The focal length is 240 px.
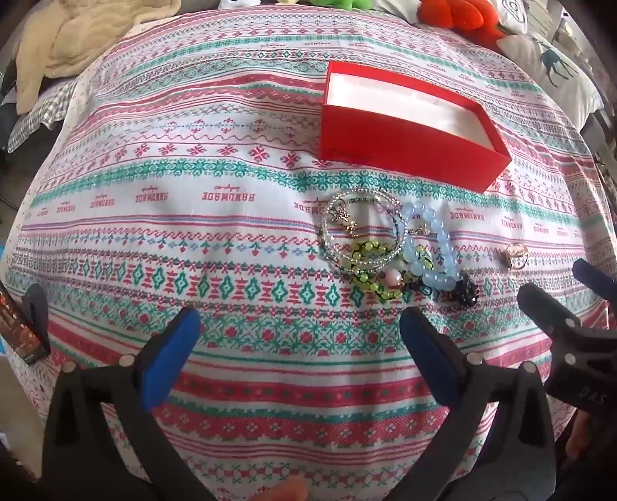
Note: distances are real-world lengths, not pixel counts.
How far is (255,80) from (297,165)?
137 mm

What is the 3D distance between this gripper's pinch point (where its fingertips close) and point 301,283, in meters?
0.027

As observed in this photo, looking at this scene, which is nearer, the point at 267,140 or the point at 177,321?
the point at 177,321

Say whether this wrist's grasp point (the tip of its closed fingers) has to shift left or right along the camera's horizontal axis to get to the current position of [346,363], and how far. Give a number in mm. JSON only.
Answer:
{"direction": "right", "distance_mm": 30}

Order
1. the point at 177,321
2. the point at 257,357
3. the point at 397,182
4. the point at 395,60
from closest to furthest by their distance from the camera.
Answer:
the point at 177,321 < the point at 257,357 < the point at 397,182 < the point at 395,60

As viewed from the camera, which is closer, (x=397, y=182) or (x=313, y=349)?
(x=313, y=349)

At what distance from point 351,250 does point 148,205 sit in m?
0.171

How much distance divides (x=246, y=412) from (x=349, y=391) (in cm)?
6.3

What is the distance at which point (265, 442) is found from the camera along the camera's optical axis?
4.27 inches

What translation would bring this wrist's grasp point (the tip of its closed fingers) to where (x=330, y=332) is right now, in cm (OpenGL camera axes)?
(2.0, -2.1, -1.0)

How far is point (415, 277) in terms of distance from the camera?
6.08 inches

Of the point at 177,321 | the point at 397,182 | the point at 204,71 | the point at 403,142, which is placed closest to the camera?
the point at 177,321

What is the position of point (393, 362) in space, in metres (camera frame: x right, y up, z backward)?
(0.060, -0.075, -0.126)

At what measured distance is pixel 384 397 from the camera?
11.6cm

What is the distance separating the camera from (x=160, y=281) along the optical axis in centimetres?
14.9

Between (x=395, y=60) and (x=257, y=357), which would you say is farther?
(x=395, y=60)

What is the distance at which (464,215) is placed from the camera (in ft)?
0.581

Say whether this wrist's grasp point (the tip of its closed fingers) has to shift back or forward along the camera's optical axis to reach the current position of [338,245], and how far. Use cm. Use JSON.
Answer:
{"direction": "forward", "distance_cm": 3.9}

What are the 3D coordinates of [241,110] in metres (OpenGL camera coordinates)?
(-0.057, 0.133, -0.206)

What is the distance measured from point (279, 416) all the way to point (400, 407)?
0.076 meters

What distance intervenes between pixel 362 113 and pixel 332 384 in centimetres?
18.1

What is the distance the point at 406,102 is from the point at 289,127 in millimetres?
121

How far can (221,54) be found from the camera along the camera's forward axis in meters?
0.245

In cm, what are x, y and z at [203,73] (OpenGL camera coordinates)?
(-12.7, 22.6, -23.9)

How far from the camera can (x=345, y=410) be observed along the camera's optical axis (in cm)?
11.5

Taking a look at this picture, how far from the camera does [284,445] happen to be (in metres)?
0.108

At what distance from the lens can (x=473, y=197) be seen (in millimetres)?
187
